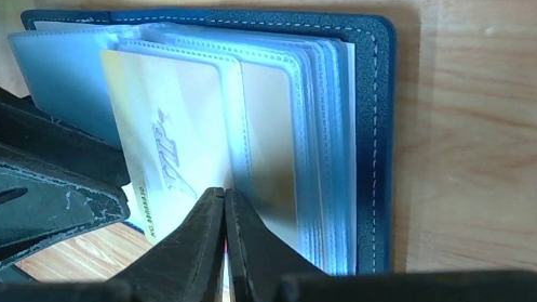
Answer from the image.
Q: what sideways move puts the gripper in line with the pale yellow credit card at pixel [164, 90]?
A: 0.016 m left
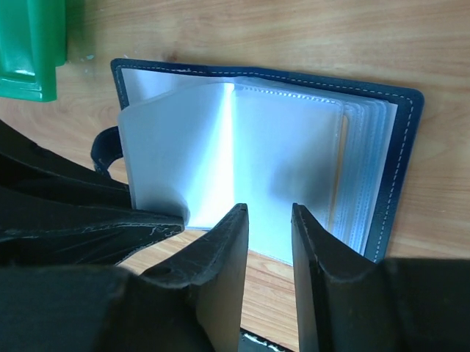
Q: what sideways move puts the gripper in line with the green bin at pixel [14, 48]?
(A) 0.145 m right
(B) 0.145 m left
A: (B) 0.145 m left
